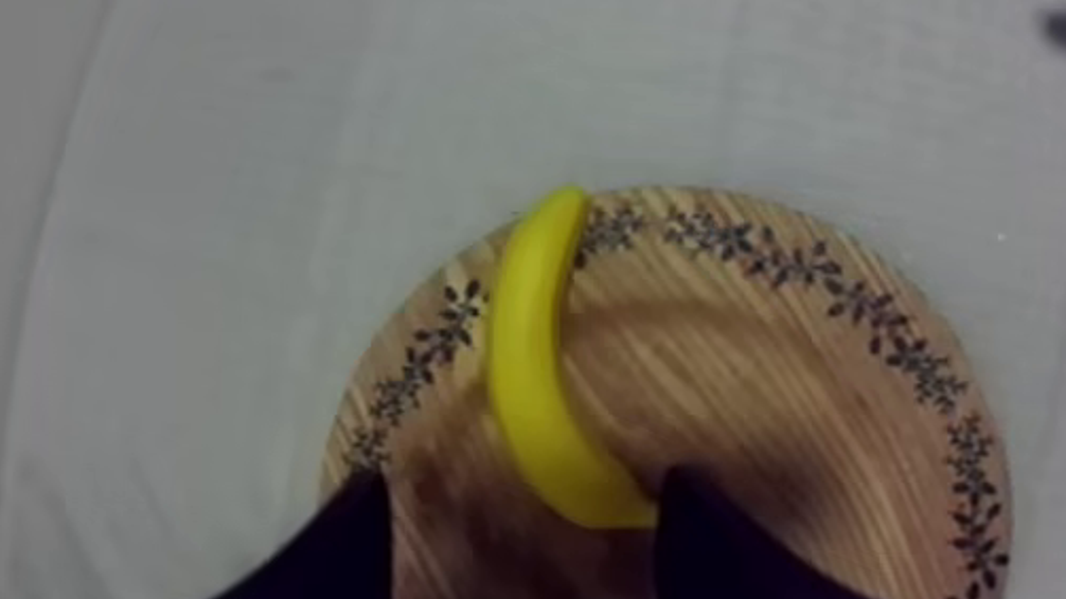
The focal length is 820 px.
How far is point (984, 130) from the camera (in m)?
0.333
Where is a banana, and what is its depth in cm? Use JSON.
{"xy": [537, 371], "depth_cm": 35.1}
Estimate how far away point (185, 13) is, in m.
0.477
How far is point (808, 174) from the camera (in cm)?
35.6
